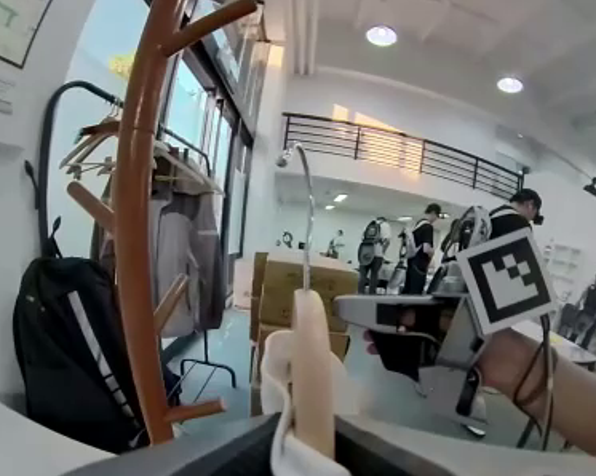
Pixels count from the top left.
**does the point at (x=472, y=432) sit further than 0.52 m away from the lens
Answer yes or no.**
yes

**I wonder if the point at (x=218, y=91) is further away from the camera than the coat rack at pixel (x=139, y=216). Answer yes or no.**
yes

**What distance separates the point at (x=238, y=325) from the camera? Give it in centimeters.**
~267.1 cm

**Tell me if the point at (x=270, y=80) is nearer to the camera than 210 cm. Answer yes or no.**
no

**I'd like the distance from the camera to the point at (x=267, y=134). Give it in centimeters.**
~397.5 cm

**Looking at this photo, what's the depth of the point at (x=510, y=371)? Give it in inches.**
~5.6 in

